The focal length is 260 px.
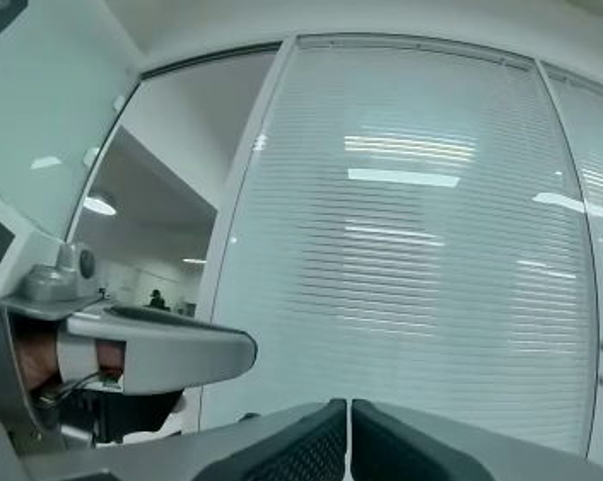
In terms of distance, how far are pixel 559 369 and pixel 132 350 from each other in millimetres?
844

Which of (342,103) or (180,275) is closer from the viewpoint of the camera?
(342,103)

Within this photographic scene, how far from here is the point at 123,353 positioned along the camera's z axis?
0.12 meters

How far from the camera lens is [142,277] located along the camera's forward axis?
3.21 metres

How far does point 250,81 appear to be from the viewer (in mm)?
1470

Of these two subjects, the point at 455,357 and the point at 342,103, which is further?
the point at 342,103

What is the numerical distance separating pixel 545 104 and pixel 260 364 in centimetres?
133.0

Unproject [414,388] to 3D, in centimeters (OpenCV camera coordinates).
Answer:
(25.8, 34.7, 50.5)

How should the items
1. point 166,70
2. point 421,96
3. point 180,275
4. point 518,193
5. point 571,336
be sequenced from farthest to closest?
point 180,275 > point 166,70 > point 421,96 > point 518,193 > point 571,336

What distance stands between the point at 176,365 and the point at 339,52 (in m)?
1.20

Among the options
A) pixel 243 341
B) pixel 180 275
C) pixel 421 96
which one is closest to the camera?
pixel 243 341

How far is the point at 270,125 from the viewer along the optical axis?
85.7 centimetres

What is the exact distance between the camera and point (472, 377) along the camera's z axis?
1.559 feet

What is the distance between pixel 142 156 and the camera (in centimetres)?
163.2

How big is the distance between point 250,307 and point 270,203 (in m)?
0.30

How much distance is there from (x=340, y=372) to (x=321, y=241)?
0.34 meters

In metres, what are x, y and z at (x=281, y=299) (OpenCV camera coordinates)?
(-0.054, 0.149, 0.650)

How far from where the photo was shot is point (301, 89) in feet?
2.95

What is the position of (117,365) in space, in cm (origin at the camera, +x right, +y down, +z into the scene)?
(-10.3, 6.4, 11.9)

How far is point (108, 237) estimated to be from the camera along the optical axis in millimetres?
3144

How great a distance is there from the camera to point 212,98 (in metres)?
1.64

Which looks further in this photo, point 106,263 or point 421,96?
point 106,263

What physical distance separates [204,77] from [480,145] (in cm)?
153.0
